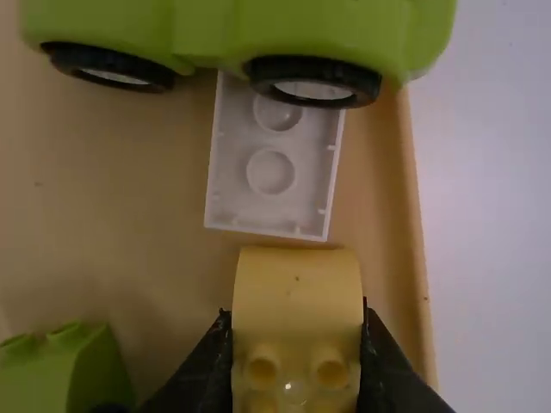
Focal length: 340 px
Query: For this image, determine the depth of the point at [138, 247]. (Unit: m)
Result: 0.105
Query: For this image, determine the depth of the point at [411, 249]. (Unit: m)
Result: 0.102
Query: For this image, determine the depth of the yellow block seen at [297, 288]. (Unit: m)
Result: 0.083
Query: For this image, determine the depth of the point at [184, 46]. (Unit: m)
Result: 0.069
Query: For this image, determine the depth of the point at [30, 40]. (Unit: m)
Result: 0.074
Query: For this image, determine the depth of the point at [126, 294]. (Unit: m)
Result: 0.107
